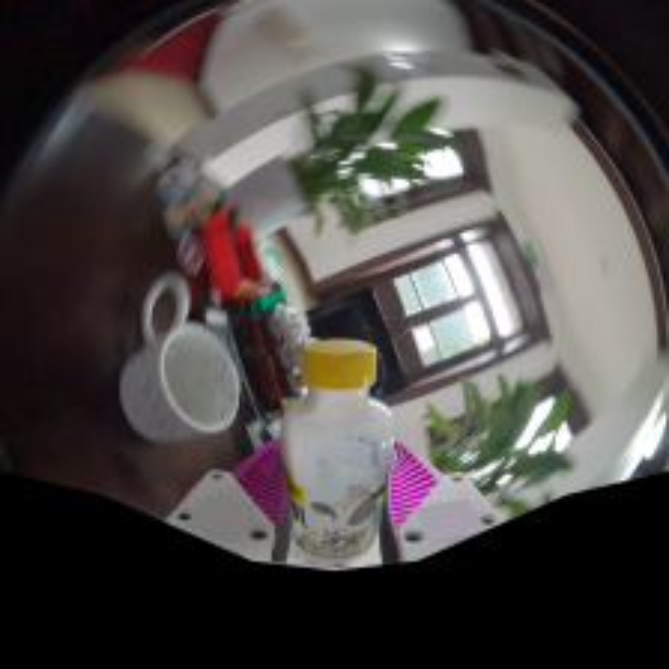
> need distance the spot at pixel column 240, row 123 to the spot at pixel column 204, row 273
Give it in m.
1.092m
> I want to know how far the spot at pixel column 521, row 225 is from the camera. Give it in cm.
267.4cm
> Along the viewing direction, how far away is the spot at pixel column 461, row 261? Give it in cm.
324.8cm
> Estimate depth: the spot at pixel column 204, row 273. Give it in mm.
360mm
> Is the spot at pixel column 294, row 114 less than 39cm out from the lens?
no
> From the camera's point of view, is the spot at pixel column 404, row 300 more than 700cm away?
no
